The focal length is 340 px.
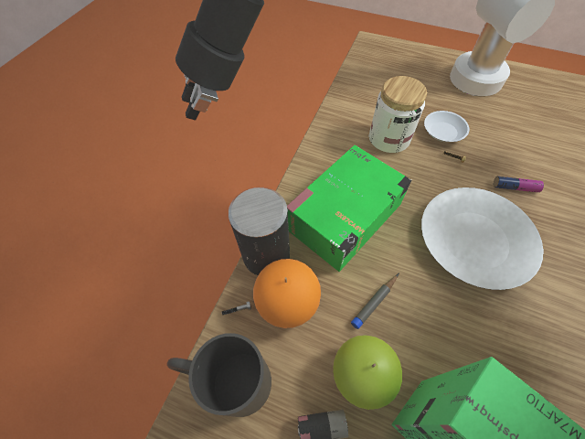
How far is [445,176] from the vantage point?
54.3 cm

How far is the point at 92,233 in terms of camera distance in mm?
1475

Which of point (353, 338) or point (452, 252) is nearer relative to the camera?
point (353, 338)

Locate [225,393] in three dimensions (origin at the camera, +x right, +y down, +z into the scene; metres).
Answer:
(-0.077, 0.198, 0.383)

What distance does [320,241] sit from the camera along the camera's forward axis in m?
0.44

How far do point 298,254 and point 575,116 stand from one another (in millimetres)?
573

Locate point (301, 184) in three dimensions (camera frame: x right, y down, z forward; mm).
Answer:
(14, -57, 541)

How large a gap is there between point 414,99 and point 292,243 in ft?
0.90

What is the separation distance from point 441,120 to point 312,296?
0.42 metres

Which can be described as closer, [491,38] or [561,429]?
[561,429]

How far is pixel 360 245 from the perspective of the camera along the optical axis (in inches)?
18.23

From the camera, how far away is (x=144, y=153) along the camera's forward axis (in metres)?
1.72

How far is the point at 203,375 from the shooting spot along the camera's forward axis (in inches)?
13.48

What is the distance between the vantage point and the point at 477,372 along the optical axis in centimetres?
24.9

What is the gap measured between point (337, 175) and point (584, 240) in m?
0.37

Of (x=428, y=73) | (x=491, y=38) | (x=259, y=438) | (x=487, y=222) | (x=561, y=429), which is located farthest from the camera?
(x=428, y=73)

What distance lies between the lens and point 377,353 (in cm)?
34.4
